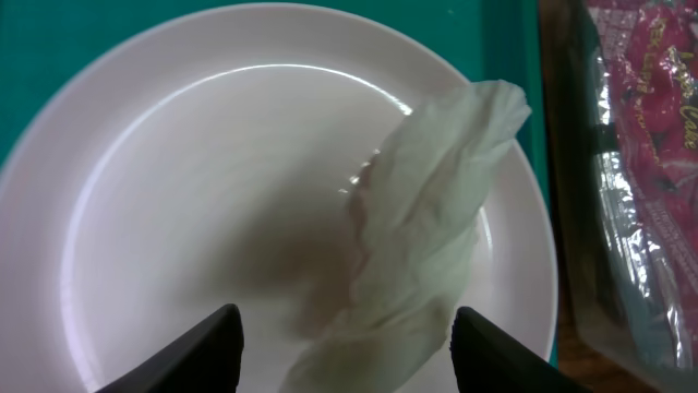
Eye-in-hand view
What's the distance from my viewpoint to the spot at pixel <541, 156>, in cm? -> 14 cm.
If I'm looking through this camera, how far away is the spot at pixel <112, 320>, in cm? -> 12 cm.
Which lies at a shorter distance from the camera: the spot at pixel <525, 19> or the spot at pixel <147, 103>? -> The spot at pixel <147, 103>.
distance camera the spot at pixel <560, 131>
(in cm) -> 14 cm.
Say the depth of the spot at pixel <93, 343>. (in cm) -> 12 cm.
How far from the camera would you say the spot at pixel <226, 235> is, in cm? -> 13 cm.
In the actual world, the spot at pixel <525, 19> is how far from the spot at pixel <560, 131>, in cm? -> 5 cm.
